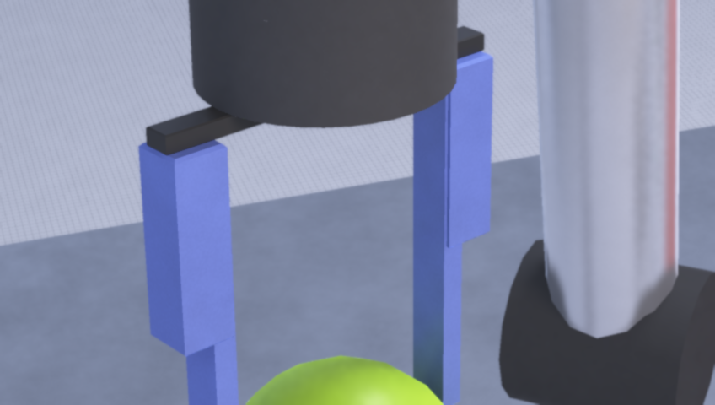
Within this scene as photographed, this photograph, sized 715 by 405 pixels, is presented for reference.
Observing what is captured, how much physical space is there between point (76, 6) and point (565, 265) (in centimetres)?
260.9

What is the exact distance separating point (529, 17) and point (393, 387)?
8.890 feet

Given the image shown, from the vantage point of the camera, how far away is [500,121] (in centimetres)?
291.5

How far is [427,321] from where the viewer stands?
0.613 metres

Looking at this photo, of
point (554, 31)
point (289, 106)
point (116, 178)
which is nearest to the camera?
point (289, 106)

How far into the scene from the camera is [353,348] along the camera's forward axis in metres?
1.241

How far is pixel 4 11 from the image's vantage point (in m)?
3.354

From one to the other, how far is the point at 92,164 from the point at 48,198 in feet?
0.375

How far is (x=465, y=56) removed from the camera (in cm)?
57.8

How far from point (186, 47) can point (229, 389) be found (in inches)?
105.14

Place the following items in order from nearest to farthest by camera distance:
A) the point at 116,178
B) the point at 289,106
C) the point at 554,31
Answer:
the point at 289,106
the point at 554,31
the point at 116,178

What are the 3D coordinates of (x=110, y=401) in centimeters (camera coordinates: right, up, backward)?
(-15.5, -12.4, -119.8)

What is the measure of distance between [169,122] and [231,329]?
0.212 ft

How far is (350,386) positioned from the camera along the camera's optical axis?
0.580m

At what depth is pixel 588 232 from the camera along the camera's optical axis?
32.58 inches

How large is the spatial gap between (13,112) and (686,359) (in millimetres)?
2261

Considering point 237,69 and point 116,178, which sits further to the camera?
point 116,178

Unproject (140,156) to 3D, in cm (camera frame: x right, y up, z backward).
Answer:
(-5.9, 1.3, -52.3)

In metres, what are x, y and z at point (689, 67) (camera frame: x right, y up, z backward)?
(0.530, 0.216, -3.061)

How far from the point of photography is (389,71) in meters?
0.512

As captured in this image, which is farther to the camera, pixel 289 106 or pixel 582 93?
pixel 582 93

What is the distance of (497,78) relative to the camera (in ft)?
9.998
